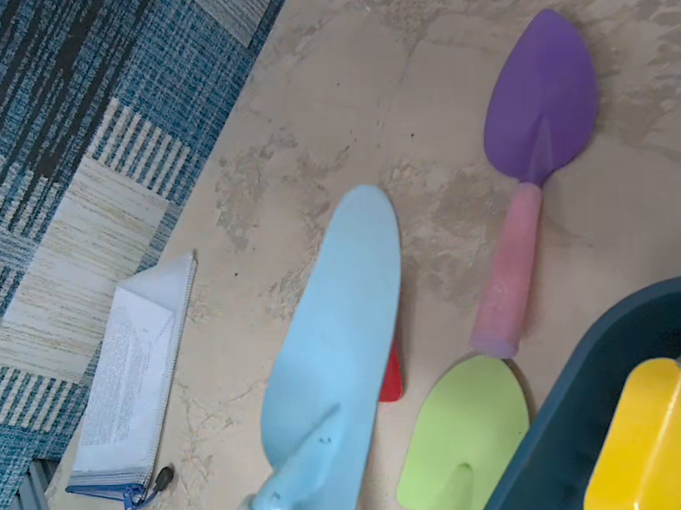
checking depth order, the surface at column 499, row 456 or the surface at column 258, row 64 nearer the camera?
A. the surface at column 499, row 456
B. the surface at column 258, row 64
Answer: A
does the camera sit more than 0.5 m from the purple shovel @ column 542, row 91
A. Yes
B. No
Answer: B
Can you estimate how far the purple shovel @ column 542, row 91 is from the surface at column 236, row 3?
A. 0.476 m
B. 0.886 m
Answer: A
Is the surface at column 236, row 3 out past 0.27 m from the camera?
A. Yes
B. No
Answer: A
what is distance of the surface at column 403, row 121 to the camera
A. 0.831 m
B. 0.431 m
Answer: B
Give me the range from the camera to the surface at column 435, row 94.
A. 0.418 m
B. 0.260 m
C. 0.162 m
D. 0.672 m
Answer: A
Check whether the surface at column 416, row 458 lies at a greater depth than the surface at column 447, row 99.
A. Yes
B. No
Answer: B
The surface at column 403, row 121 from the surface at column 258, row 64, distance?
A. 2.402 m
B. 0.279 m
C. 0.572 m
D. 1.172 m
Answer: B
